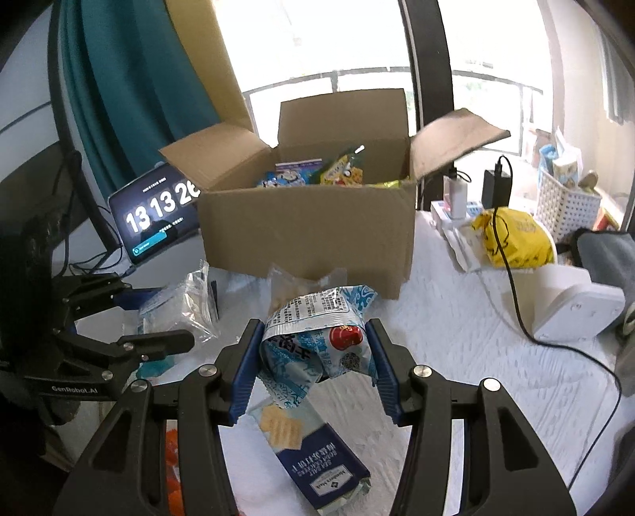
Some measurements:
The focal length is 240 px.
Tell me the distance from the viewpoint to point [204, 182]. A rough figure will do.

31 centimeters

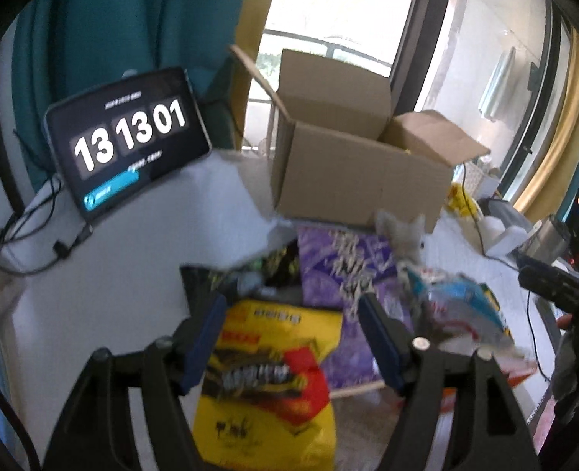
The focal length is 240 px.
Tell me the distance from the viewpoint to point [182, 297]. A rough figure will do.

21 centimeters

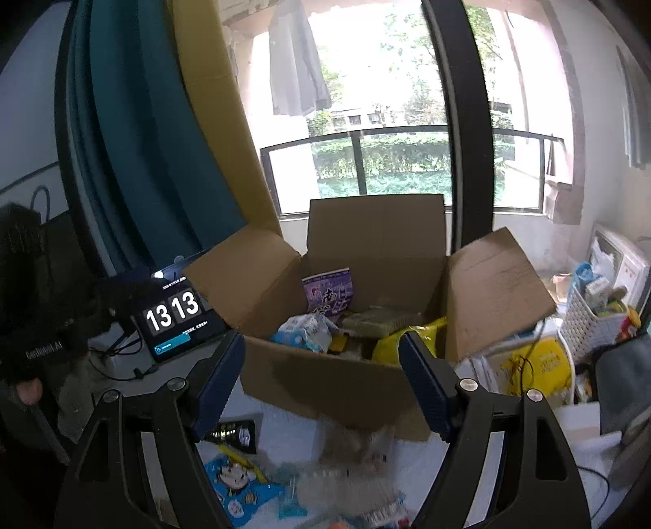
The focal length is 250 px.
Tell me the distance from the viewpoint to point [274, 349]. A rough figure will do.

27 centimeters

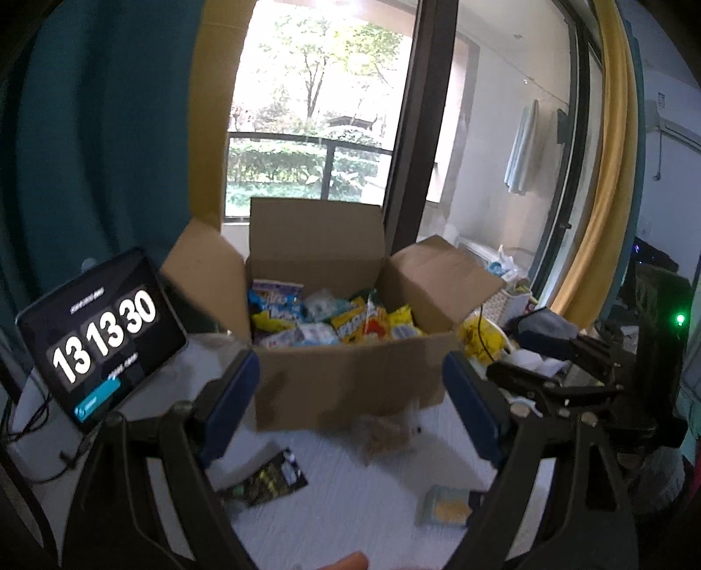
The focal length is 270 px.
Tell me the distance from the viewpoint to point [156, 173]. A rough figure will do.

25 centimeters

